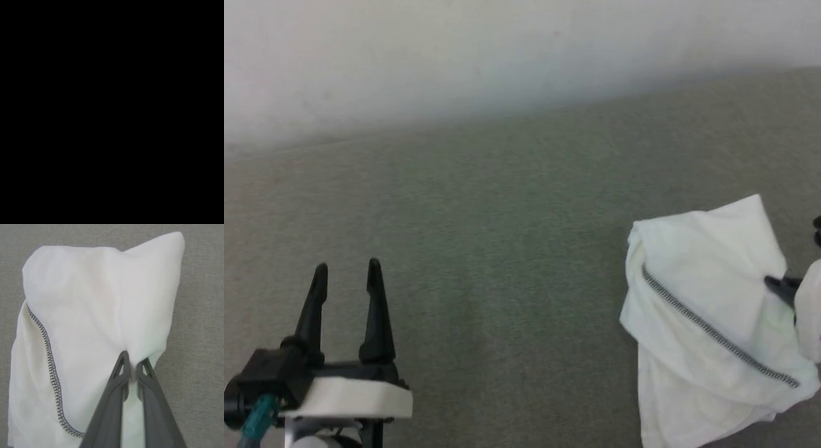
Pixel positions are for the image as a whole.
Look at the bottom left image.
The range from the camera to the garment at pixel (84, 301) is 137 mm.
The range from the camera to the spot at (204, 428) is 142 mm.
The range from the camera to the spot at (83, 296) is 136 mm.
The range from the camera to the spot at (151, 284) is 105 mm.
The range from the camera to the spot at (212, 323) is 163 mm.
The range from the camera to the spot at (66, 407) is 134 mm.
